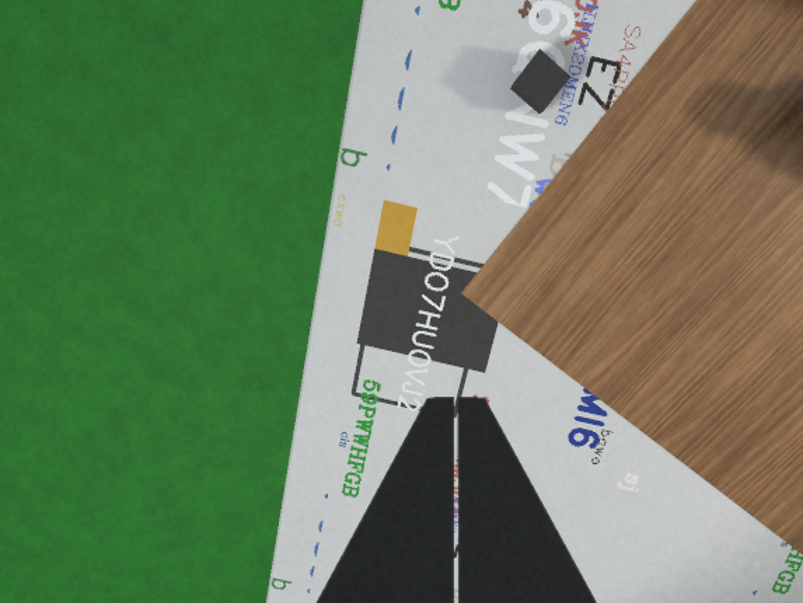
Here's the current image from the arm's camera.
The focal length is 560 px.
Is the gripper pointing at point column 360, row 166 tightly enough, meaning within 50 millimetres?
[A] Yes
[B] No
B
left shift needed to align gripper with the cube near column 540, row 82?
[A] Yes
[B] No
B
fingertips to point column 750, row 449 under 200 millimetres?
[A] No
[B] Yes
A
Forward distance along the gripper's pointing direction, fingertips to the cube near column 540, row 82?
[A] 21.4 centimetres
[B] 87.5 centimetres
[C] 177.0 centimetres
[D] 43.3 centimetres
A
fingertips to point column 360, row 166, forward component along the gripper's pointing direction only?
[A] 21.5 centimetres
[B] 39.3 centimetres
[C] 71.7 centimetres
A
